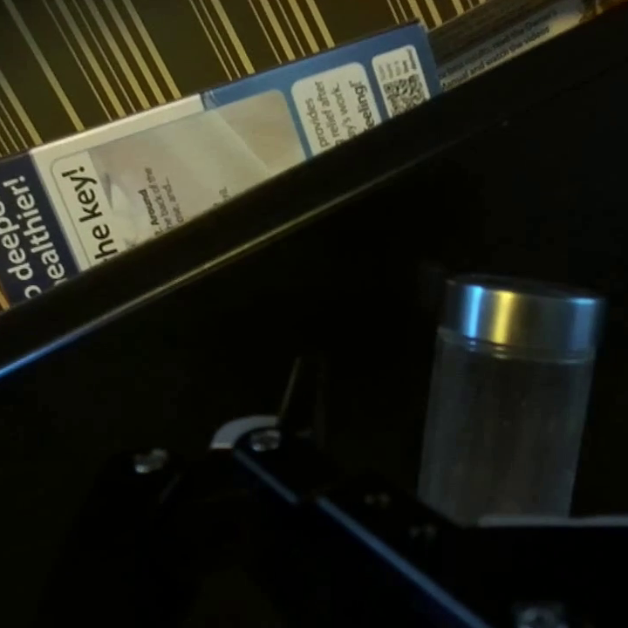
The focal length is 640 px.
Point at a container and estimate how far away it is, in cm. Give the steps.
Pixel: (510, 419)
Edge pixels: (429, 390), (586, 415)
Size in pixels = √((586 − 429)² + (415 − 390)²) = 159 px
Actual size ≈ 4.1 cm
Depth = focal length × actual size / size in pixels = 640 × 4.1 / 159 = 16.5 cm
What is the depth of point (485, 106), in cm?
18.9
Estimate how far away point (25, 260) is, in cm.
23.8
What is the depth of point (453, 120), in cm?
18.8
